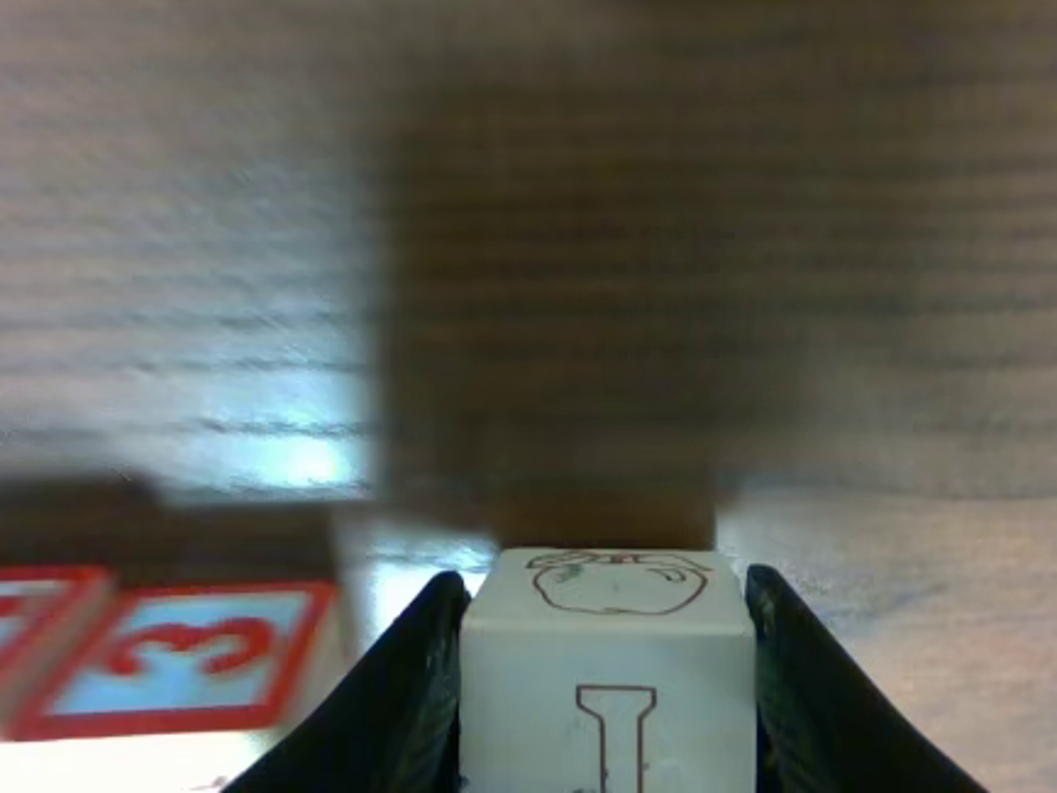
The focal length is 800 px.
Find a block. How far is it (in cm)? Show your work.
Pixel: (609, 708)
Endpoints: (462, 670), (753, 670)
Size in pixels = 753 - 462 = 291 px
Real size ~ 2.9 cm
Depth = focal length * real size / size in pixels = 800 * 2.9 / 291 = 8.0 cm
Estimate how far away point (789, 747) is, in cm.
7.2
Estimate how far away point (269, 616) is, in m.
0.101
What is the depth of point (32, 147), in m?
0.093
